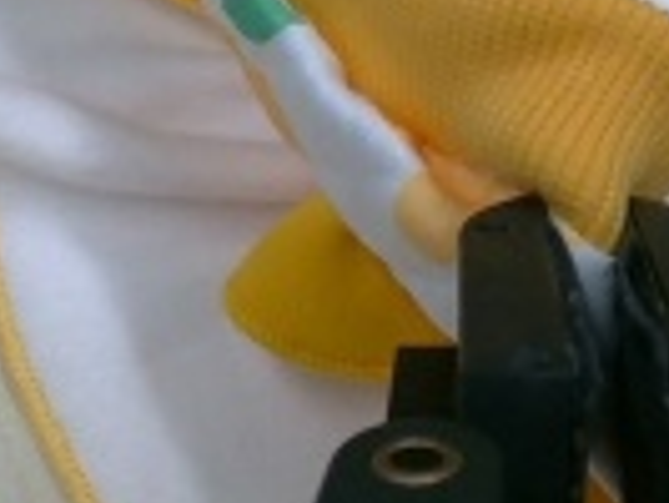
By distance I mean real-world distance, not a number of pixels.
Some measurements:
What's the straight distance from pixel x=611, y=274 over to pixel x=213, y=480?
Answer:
roughly 8.4 centimeters
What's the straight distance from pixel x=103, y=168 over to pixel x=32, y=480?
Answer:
roughly 5.0 centimeters
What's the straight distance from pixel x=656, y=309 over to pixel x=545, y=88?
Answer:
roughly 2.2 centimeters
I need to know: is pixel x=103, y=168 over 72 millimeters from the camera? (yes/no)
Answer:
yes
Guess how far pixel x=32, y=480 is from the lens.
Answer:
Maybe 15.8 centimeters.
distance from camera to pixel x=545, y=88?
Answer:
The depth is 9.0 centimeters.
